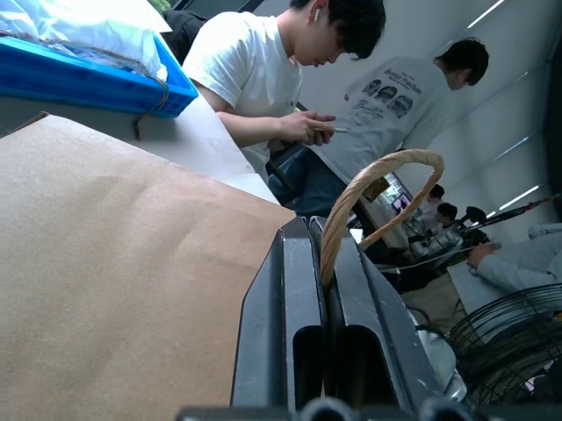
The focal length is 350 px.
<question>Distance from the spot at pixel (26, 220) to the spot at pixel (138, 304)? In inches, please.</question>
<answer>approx 2.5 inches</answer>
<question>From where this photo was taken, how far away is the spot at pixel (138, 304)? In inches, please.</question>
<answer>About 6.1 inches.</answer>
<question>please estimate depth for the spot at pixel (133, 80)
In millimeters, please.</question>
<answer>About 402 millimeters.</answer>
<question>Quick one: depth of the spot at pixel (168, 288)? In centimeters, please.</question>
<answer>Maybe 16.7 centimeters.</answer>
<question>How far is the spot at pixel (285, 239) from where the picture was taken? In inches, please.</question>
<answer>2.9 inches from the camera.</answer>
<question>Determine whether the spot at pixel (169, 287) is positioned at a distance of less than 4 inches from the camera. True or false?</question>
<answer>False</answer>
